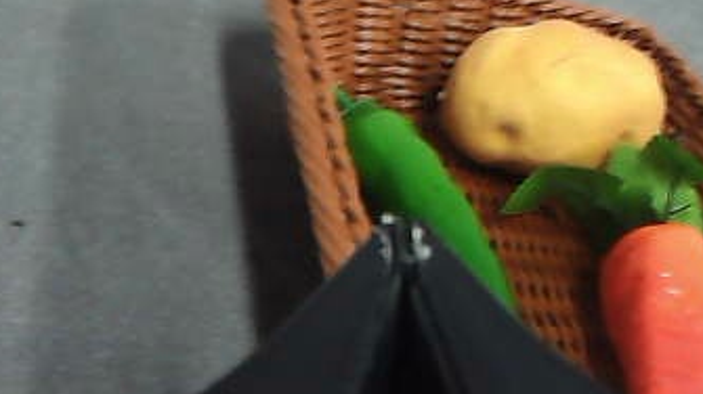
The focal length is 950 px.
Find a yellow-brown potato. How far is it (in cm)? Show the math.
Pixel: (552, 91)
Edges: (444, 101), (662, 87)
Span in the image = √((662 - 444)² + (101 - 87)²) = 218 px
True span ≈ 8.8 cm
Distance from the camera = focal length × true span / span in the image = 950 × 8.8 / 218 = 38.3 cm
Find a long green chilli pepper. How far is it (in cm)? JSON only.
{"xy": [403, 174], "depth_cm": 30.7}
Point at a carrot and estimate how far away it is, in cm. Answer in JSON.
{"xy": [662, 277], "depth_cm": 30.4}
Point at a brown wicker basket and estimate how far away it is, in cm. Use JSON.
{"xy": [372, 22], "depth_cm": 39.2}
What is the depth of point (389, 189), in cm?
30.6
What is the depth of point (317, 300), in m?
0.10
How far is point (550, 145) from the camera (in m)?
0.35
